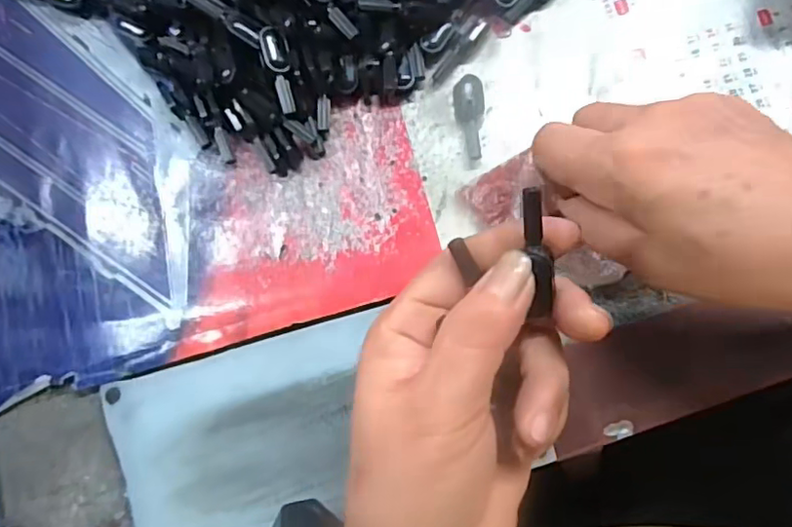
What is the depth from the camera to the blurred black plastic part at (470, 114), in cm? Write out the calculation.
Opposite edges: (472, 74), (472, 166)
Physical size across the view: about 4.7 cm
Size in the image = 166 - 74 = 92 px
Focal length: about 590 px
Depth = focal length * physical size / size in the image = 590 * 4.7 / 92 = 30.1 cm
